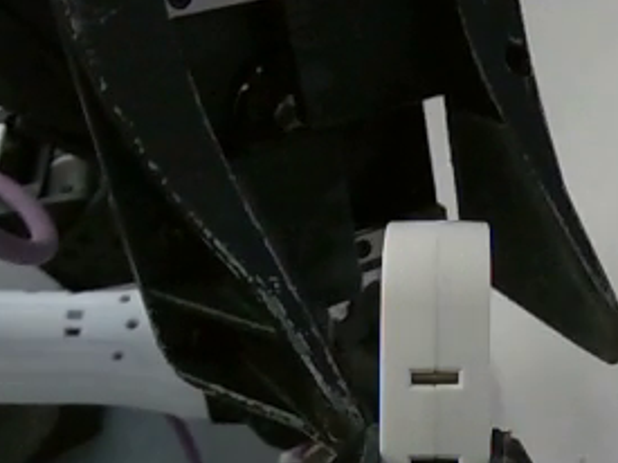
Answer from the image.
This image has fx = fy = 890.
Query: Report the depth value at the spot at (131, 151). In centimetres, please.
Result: 20.6 cm
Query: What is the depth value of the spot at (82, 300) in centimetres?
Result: 48.2 cm
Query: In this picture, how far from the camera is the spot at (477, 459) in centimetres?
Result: 12.3 cm
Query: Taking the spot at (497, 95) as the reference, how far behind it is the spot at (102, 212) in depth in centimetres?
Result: 12.0 cm
